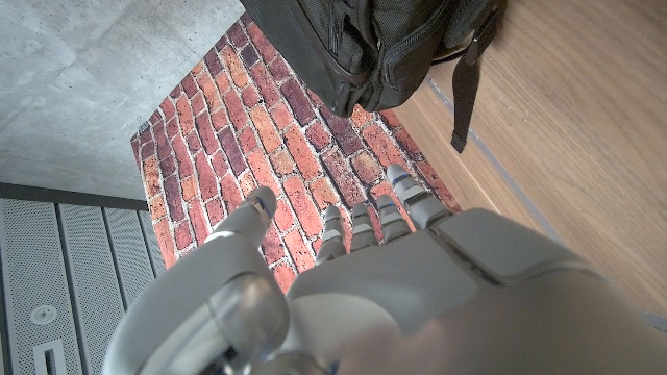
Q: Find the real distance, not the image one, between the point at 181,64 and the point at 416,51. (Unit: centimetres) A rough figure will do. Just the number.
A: 119
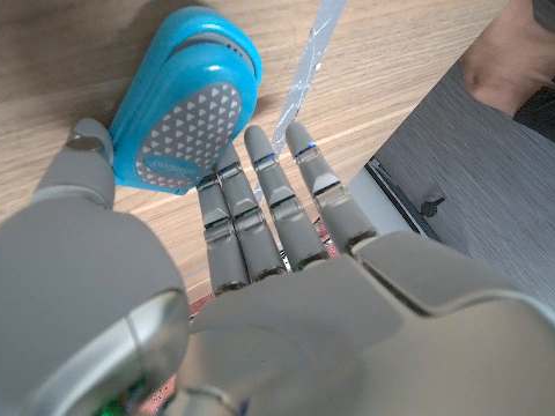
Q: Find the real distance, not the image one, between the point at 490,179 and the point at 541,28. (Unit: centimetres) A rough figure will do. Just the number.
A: 79
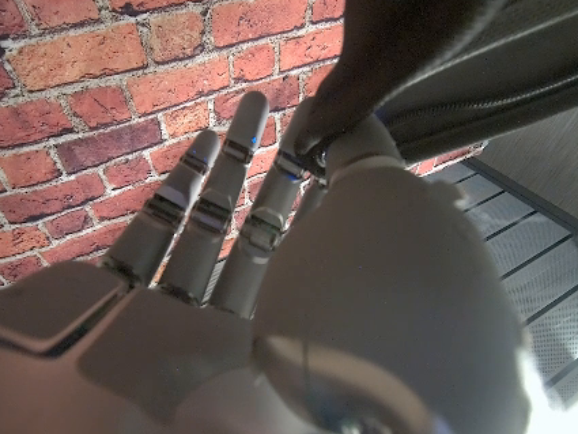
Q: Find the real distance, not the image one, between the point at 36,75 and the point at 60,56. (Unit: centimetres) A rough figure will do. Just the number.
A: 5
